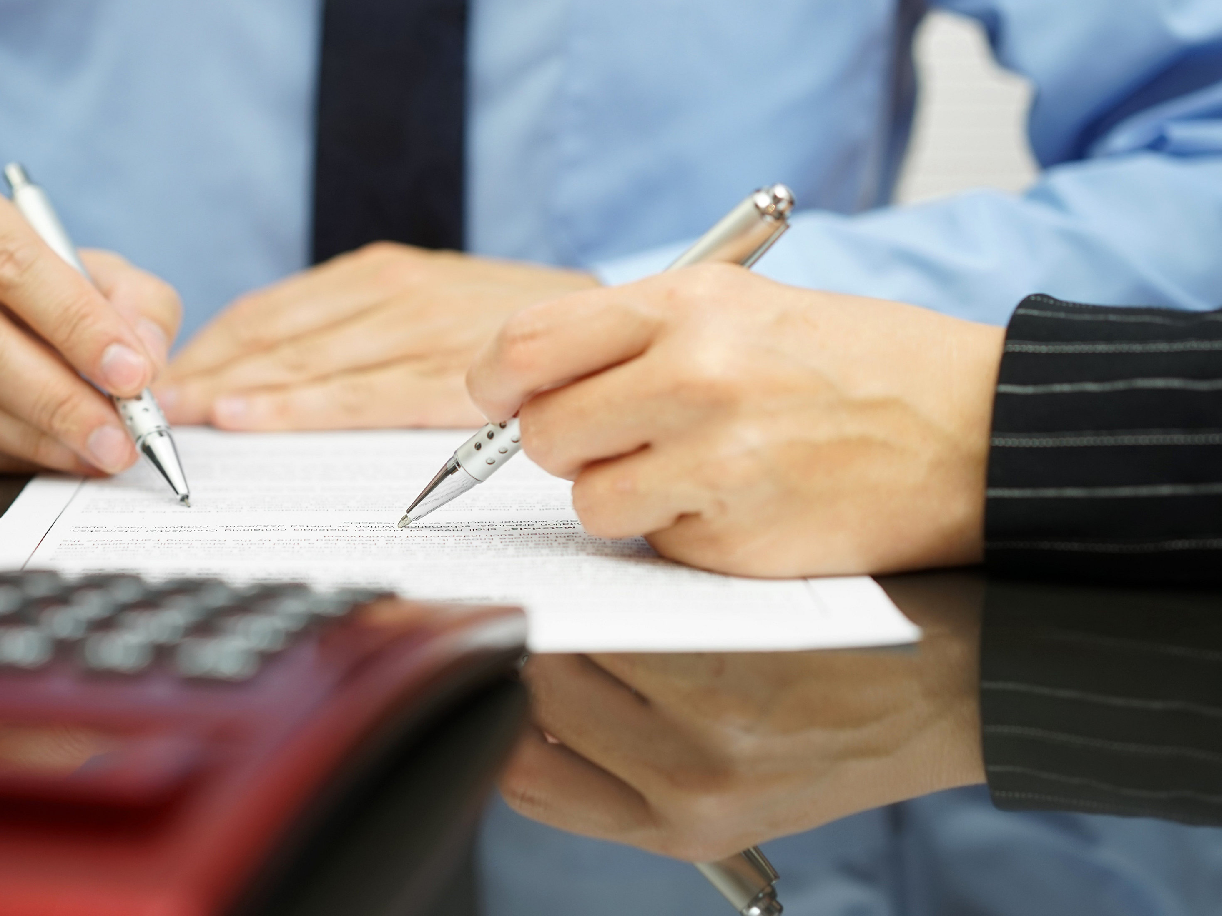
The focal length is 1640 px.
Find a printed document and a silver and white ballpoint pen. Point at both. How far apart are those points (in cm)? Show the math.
Printed document: pixel (435, 555), depth ≈ 41.1 cm
Silver and white ballpoint pen: pixel (711, 246), depth ≈ 43.9 cm
Difference across the image ≈ 10.9 cm
Depth difference = 43.9 - 41.1 = 2.8 cm
Total distance = √(difference across the image² + depth difference²) = √(10.9² + 2.8²) = 11.3 cm
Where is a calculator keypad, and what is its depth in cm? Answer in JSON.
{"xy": [62, 620], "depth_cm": 28.8}
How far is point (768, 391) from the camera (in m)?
0.407
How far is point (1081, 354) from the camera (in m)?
0.415
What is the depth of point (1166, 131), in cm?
63.6
